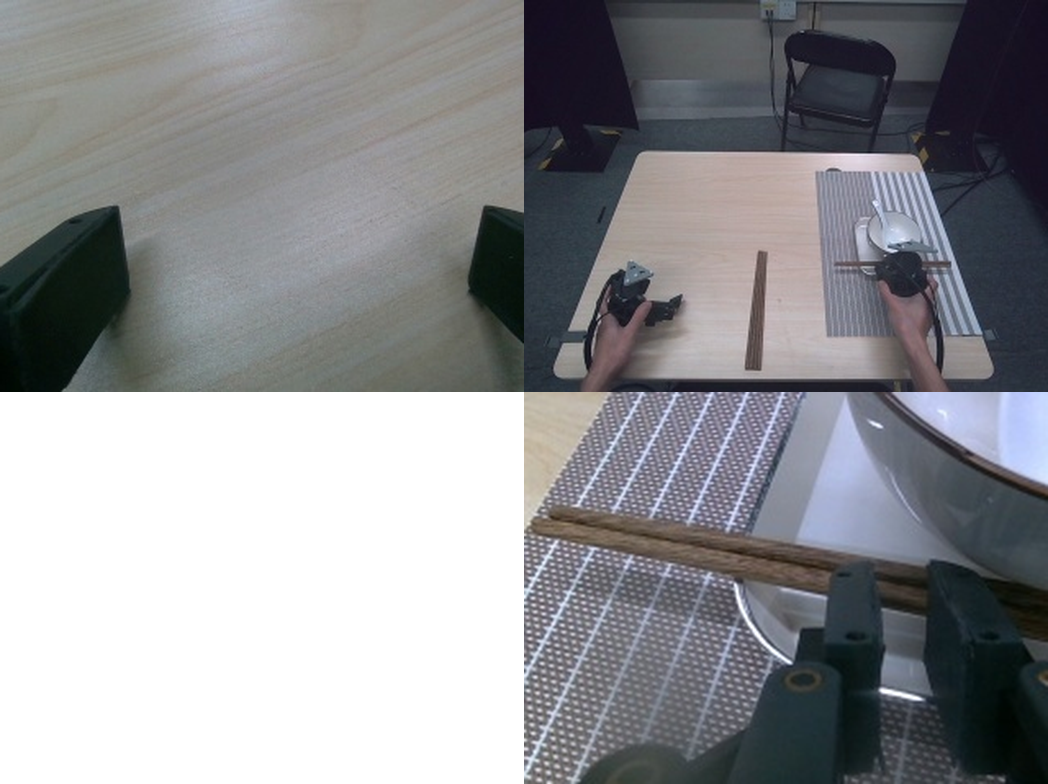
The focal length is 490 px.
In terms of distance to the camera, between the striped mat near (606, 641) and the grey bowl near (1010, 510) the larger belongs to the striped mat.
In camera coordinates, the spot at pixel (636, 648) has a depth of fourteen centimetres.
The direct distance between the white tray near (816, 489) and the chopsticks near (719, 550) works out to four centimetres.
The camera's distance to the chopsticks near (719, 550) comes out to thirteen centimetres.
The direct distance between the striped mat near (606, 641) and the spot at pixel (1028, 608) works out to eleven centimetres.
The camera sees the white tray near (816, 489) at a depth of fifteen centimetres.
distance from the grey bowl near (1010, 510) to the spot at pixel (638, 534) is roughly ten centimetres
